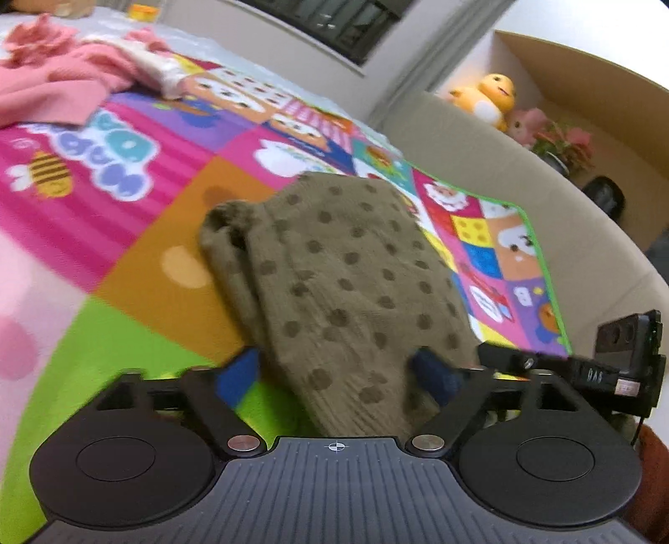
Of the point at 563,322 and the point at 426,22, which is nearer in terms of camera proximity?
the point at 563,322

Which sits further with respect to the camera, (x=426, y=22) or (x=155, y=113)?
(x=426, y=22)

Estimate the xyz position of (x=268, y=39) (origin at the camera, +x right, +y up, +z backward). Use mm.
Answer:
(-454, 1599, -1627)

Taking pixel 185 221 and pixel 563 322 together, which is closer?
pixel 185 221

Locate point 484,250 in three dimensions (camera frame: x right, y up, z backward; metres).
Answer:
(0.348, 0.062, -0.673)

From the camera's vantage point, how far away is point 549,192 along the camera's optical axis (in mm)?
651

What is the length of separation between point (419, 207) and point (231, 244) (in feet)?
1.840

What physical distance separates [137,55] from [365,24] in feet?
7.233

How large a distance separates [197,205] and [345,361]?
16.8cm

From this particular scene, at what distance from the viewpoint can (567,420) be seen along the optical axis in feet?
0.179

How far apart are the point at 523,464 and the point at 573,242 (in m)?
0.737

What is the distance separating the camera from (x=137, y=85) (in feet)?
0.940

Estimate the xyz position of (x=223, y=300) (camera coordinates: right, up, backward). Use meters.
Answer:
(-0.065, -0.014, -0.173)

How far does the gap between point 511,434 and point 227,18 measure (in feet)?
7.782

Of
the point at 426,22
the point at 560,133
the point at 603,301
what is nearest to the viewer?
the point at 603,301

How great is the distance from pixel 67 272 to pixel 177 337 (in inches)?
2.73

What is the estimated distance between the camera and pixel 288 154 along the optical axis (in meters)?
0.377

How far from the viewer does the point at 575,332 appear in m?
0.501

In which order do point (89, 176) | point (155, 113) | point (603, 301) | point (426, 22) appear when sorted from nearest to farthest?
point (89, 176)
point (155, 113)
point (603, 301)
point (426, 22)

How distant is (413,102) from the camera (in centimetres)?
131.8

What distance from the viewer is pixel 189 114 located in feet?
0.998

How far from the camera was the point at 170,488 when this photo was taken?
0.140 ft

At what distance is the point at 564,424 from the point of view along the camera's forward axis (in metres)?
0.054
